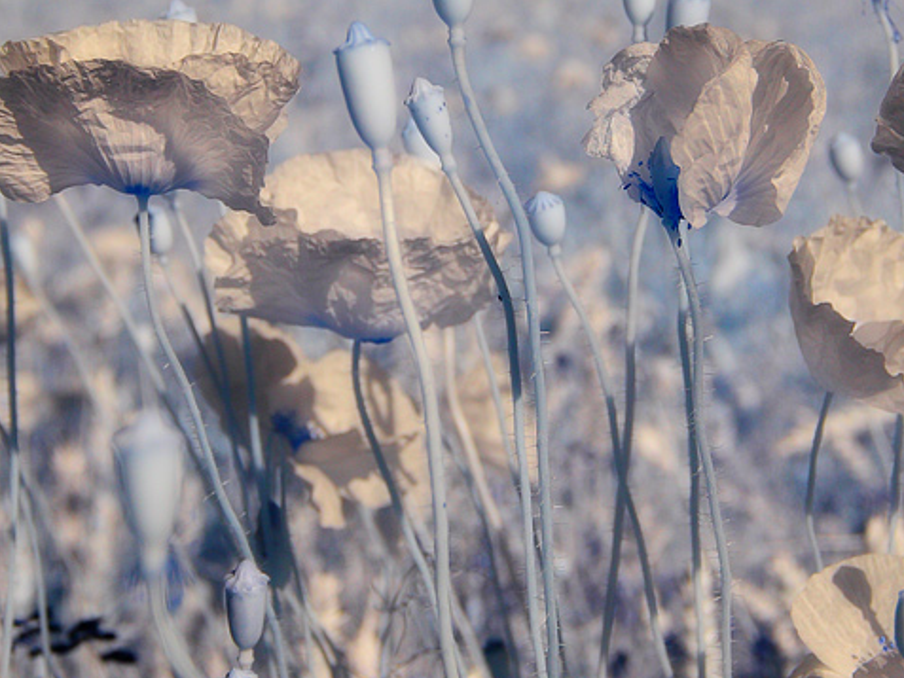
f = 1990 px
How wide does the poppy seed pod at (150, 483) measure?
0.9 cm
Let me know the length of the poppy seed pod at (150, 483).
A) 2.3 cm
B) 1.2 cm
C) 7.8 cm
D) 4.2 cm
A
What's the 3D distance the poppy seed pod at (150, 483) to the slender flower stem at (539, 417)?
A) 9.4 cm
B) 4.4 cm
A
Looking at this photo, what's the depth of the poppy seed pod at (150, 483)?
A) 15.1 cm
B) 4.7 cm
C) 8.4 cm
D) 27.1 cm
D
How far away from the viewer does the slender flower stem at (539, 417) sit?
A) 64.9 cm
B) 34.3 cm
B
